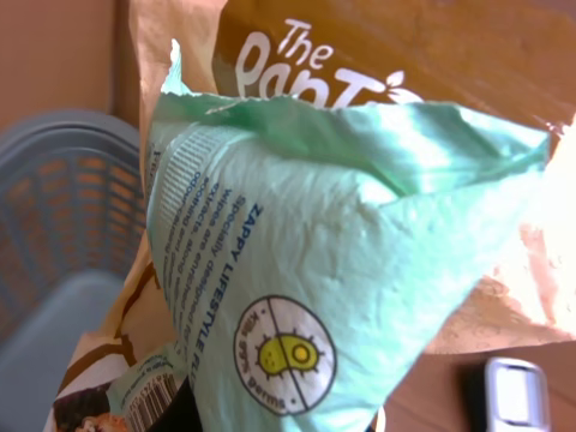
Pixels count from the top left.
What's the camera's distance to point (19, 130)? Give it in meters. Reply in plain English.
The estimated depth of point (19, 130) from the camera is 0.301 m.

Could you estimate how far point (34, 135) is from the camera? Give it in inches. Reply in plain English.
In camera coordinates, point (34, 135) has a depth of 12.1 in.

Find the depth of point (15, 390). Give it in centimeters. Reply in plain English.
Point (15, 390) is at a depth of 40.8 cm.

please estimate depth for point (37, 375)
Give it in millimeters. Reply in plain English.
The range from the camera to point (37, 375) is 424 mm.

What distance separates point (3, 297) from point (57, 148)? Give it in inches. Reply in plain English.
The actual distance between point (3, 297) and point (57, 148) is close to 6.9 in.

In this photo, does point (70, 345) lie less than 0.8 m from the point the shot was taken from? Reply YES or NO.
YES

